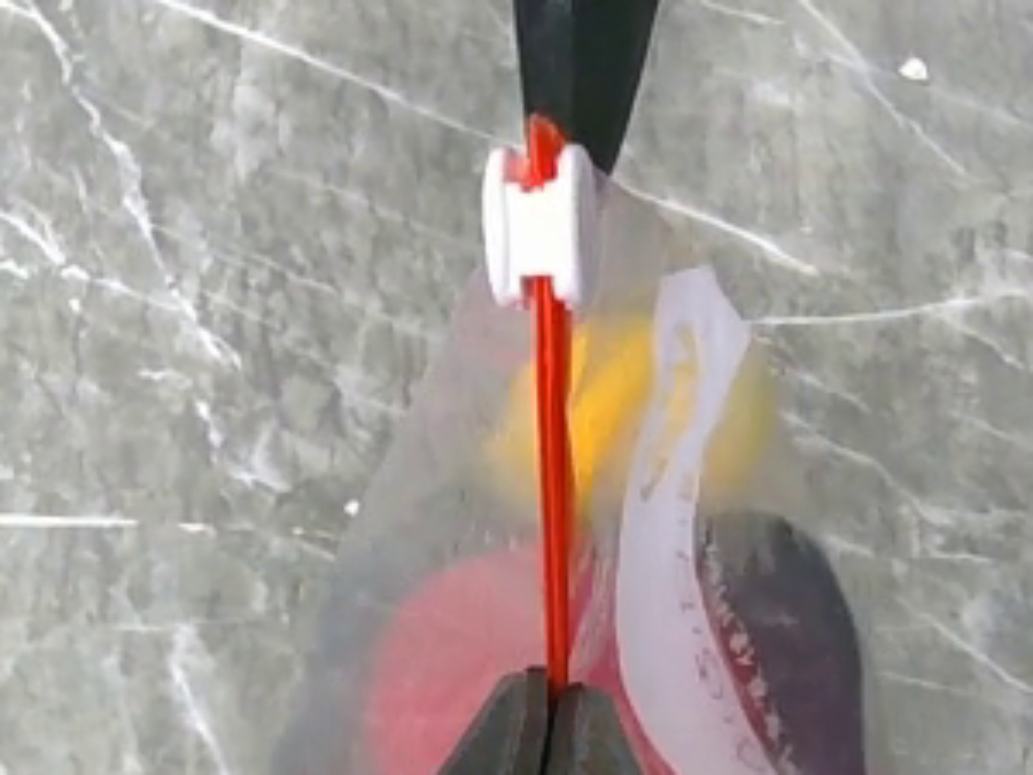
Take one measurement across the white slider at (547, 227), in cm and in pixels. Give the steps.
Physical size ~ 1.2 cm
Endpoints: (483, 227), (597, 227)
Size in pixels = 597 - 483 = 114 px
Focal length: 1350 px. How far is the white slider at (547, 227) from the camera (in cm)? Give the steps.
Distance from the camera = focal length * physical size / size in pixels = 1350 * 1.2 / 114 = 14.2 cm
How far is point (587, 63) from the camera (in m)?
0.15
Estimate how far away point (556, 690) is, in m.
0.14
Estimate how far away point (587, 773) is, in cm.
11.4
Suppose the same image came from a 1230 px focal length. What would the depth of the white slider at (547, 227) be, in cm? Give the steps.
Distance from the camera = focal length * physical size / size in pixels = 1230 * 1.2 / 114 = 12.9 cm
